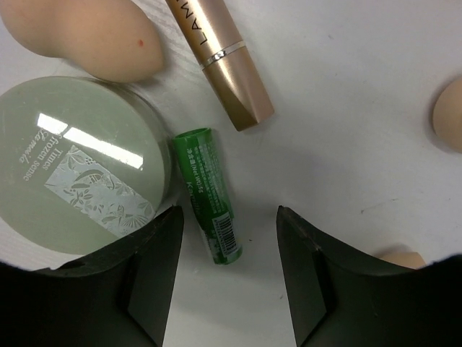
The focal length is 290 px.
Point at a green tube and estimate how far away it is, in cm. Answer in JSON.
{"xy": [195, 146], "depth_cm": 12.4}
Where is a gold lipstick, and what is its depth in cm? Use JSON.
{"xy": [206, 23], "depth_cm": 11.0}
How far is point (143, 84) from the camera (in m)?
0.132
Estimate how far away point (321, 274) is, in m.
0.074
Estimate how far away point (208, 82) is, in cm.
13.2
